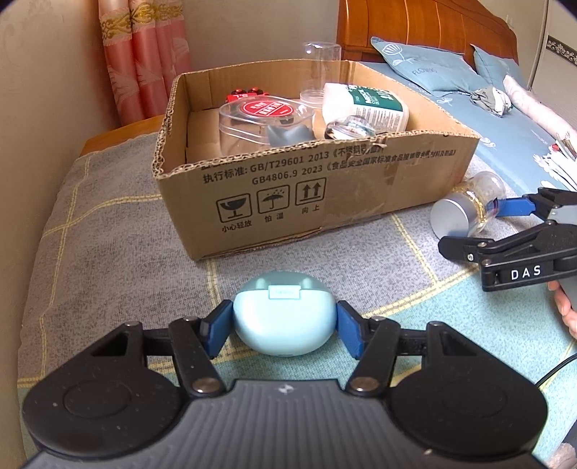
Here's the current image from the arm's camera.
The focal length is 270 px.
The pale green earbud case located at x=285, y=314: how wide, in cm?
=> Just about 5.2 cm.
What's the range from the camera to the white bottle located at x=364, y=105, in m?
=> Its depth is about 0.229 m.
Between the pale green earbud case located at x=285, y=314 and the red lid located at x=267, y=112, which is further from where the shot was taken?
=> The red lid is more distant.
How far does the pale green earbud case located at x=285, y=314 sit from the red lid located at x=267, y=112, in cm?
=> Estimated: 15.5 cm.
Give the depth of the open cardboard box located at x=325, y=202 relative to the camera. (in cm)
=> 17.7 cm or so.
